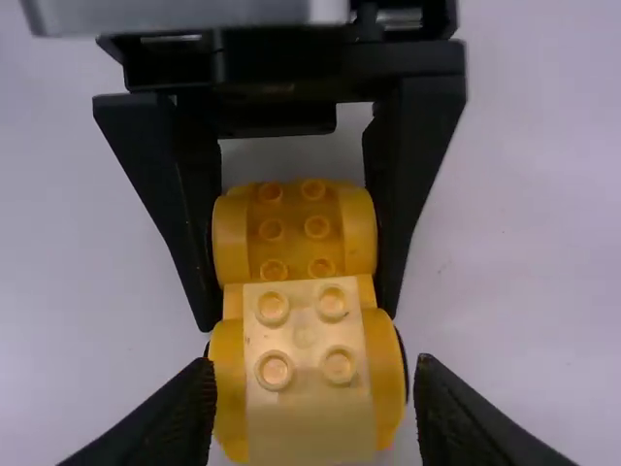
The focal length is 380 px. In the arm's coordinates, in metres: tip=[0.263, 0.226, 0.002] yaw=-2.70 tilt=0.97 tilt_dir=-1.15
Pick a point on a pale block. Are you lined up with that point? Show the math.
Pale block: pixel (308, 387)
Going straight down, the gripper lands at: (314, 379)
Gap right in the picture ≈ -0.002 m
Gap up in the picture ≈ -0.001 m
Picture right, in the arm's axes = (cos(yaw), sin(yaw)) = (cos(-2.70), sin(-2.70)) = (-0.904, -0.427)
Picture up, in the arm's axes = (-sin(yaw), cos(yaw)) = (0.427, -0.904)
Move = gap right · picture right + gap up · picture up = -0.002 · (-0.904, -0.427) + (-0.001) · (0.427, -0.904) = (0.001, 0.002) m
Target = tip + move = (0.263, 0.226) + (0.001, 0.002) = (0.264, 0.228) m
Length of the move = √(0.001² + 0.002²) = 0.002 m
Lined up (within 0.02 m)? 0.002 < 0.02, so yes
